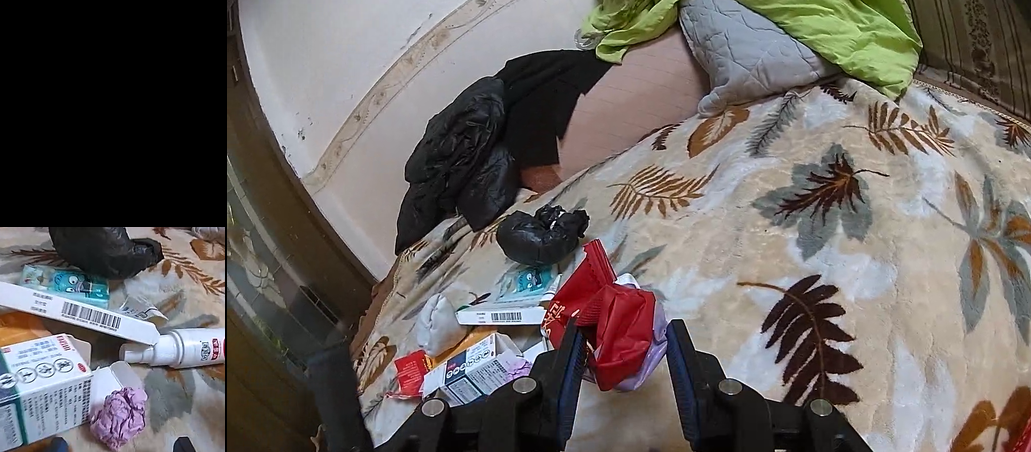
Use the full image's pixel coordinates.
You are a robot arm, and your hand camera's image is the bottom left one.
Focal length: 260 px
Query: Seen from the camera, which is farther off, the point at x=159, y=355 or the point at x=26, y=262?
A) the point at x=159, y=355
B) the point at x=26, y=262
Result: B
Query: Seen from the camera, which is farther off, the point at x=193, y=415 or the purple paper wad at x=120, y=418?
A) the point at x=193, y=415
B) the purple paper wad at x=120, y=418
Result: A
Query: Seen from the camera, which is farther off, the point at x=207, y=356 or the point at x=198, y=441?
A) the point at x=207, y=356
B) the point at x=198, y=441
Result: A
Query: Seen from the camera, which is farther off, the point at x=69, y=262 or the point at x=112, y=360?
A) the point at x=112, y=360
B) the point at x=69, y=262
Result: B
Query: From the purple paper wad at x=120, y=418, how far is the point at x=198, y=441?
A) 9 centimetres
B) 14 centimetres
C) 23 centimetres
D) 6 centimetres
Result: D
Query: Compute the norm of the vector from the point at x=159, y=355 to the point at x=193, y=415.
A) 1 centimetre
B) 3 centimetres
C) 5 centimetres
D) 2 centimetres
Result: C
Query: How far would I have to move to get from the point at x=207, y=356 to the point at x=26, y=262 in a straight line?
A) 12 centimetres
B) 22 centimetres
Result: B
